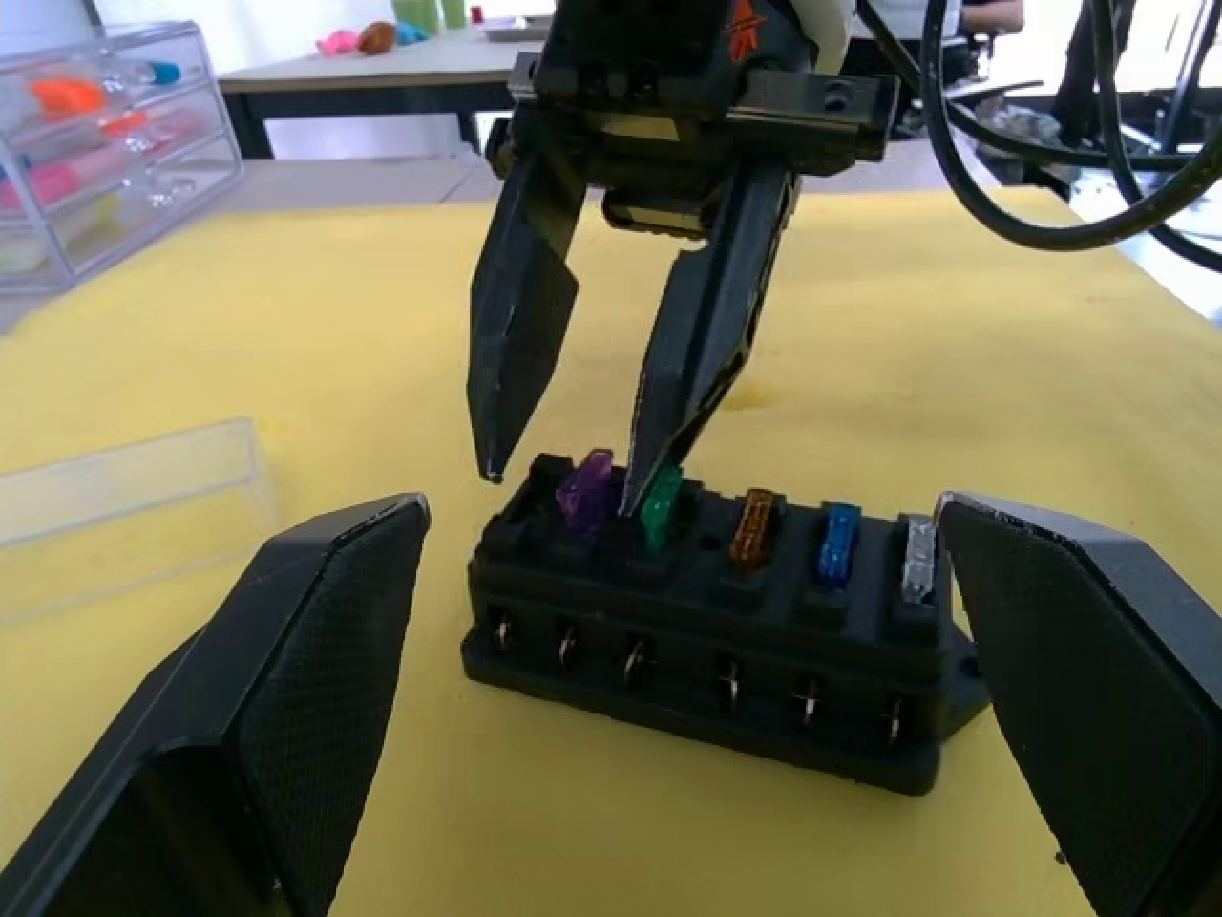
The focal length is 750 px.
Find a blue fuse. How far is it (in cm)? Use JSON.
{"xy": [842, 516], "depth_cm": 15.2}
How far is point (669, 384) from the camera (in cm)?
14.6
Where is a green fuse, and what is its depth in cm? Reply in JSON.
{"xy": [659, 501], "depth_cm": 15.6}
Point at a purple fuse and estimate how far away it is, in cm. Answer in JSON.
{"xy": [583, 497], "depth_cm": 15.9}
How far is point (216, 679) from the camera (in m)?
0.060
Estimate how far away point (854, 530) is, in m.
0.151
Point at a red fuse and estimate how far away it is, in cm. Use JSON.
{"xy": [749, 554], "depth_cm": 14.8}
